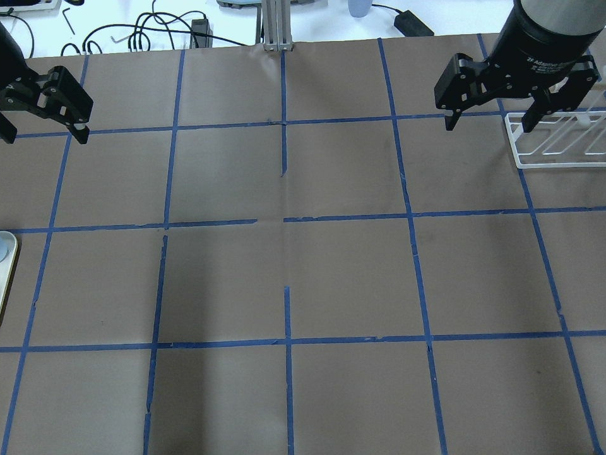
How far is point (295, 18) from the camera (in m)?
1.22
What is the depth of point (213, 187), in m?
0.92
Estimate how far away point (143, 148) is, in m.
0.98
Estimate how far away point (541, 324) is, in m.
0.78
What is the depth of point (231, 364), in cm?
77.3
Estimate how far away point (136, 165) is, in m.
0.95
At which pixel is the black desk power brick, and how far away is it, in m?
(405, 21), 1.159 m
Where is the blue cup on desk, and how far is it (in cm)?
(357, 8), 117.6 cm
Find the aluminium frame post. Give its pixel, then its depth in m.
(276, 14), 0.970 m
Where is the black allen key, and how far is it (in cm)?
(66, 9), 129.1 cm
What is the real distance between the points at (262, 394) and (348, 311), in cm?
20.8
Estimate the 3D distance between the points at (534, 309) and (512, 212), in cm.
19.2
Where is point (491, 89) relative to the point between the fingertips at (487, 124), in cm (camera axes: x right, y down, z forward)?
-3.2, -1.8, -7.7
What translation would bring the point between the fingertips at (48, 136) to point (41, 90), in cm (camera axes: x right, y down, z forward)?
4.1, -2.7, -9.3
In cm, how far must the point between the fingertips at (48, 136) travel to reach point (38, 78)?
10.9
